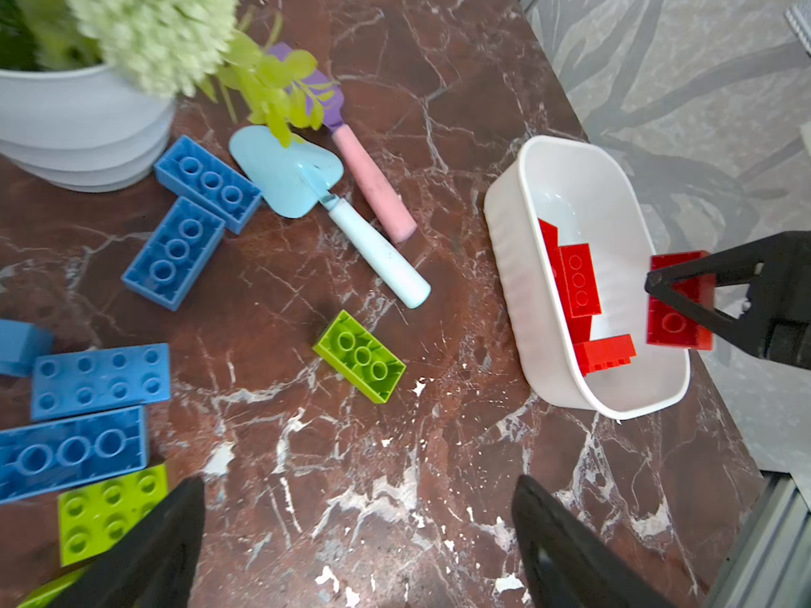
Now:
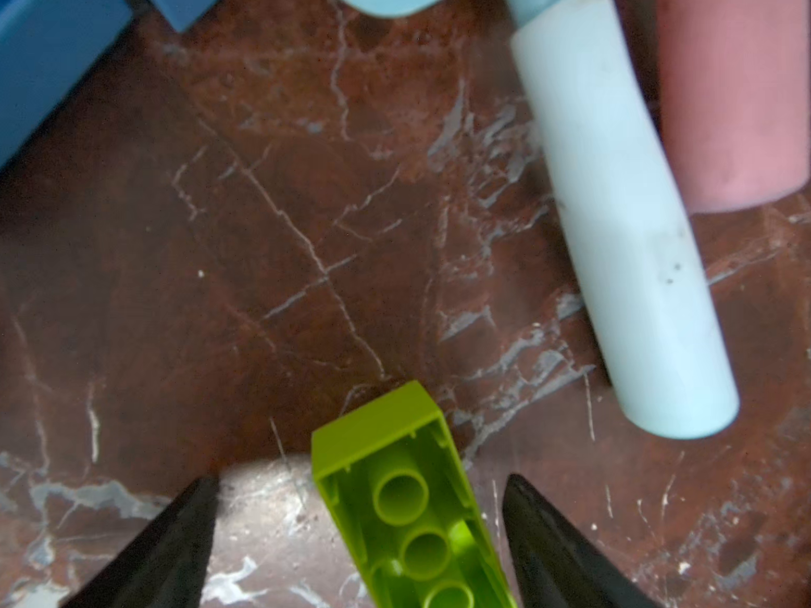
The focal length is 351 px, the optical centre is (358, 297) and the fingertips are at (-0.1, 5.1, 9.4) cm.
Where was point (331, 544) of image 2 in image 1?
[330, 393]
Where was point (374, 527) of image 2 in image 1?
[342, 356]
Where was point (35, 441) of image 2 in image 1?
[210, 380]
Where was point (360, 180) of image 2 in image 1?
[299, 261]
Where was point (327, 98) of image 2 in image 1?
[281, 241]
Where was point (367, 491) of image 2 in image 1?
[336, 343]
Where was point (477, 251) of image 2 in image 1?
[342, 272]
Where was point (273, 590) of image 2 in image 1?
[313, 419]
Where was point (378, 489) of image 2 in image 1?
[339, 341]
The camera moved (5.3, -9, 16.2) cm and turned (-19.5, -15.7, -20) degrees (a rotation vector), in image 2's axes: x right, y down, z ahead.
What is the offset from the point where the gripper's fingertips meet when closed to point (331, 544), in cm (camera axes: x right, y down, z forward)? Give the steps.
In image 1: (330, 393)
Lens distortion: small
Corrected for the turn = (330, 393) rotated by (19.5, 15.7, 20) degrees = (415, 275)
Parallax in y = 275 - 544 = -269 px
Pixels from centre = 275 - 297 = -22 px
Depth = (focal length * move down - pixels from centre * move ahead) / parallax = (351 * (-9) - (-22) * 16.2) / (-269) = (-3159 - (-356.4)) / (-269) = -2802.6 / (-269) = 10.4 cm
Right of the camera ≈ -0.8 cm
Down from the camera ≈ 6.9 cm
From the fingertips = (right, down, depth) - fingertips = (-0.8, 6.9, 10.4) - (-0.1, 5.1, 9.4) = (-0.7, 1.8, 1.0) cm
If I closed now, would that point be between the fingertips? no
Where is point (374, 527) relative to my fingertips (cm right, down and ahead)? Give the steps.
In image 1: (342, 356)
Lens distortion: small
Corrected for the turn = (342, 356) rotated by (19.5, 15.7, 20) degrees = (440, 245)
Parallax in y = 245 - 527 = -282 px
Pixels from centre = 245 - 297 = -52 px
Depth = (focal length * move down - pixels from centre * move ahead) / parallax = (351 * (-9) - (-52) * 16.2) / (-282) = (-3159 - (-842.4)) / (-282) = -2316.6 / (-282) = 8.2 cm
Right of the camera ≈ 0.4 cm
Down from the camera ≈ 5.0 cm
From the fingertips = (right, down, depth) - fingertips = (0.4, 5.0, 8.2) - (-0.1, 5.1, 9.4) = (0.5, -0.1, -1.2) cm
If I closed now, would that point be between the fingertips? yes
